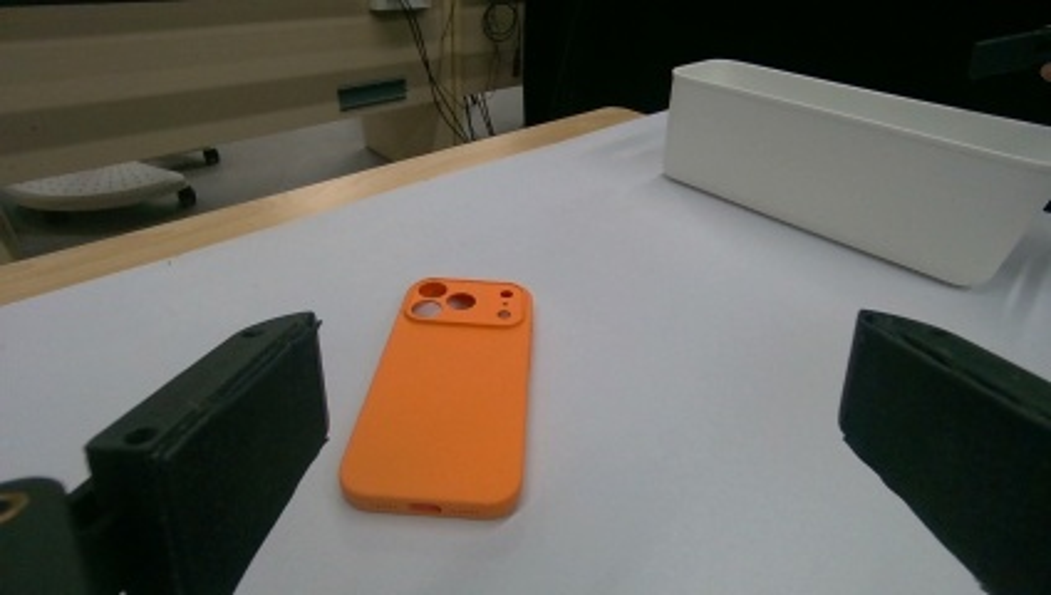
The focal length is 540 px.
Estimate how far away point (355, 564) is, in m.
0.197
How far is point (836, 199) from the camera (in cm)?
40.0
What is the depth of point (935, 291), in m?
0.367
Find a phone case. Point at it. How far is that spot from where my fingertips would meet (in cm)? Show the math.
Where the fingertips would meet: at (571, 333), depth: about 11.4 cm
Phone case: at (447, 397), depth: about 25.2 cm
Forward = object depth - fingertip depth = 25.2 - 11.4 = 13.8 cm
Right of the fingertips: about -4.6 cm
Down from the fingertips: about 3.9 cm
Distance = sqrt(forward^2 + right^2 + down^2) = sqrt(13.8^2 + (-4.6)^2 + 3.9^2) = 15.1 cm
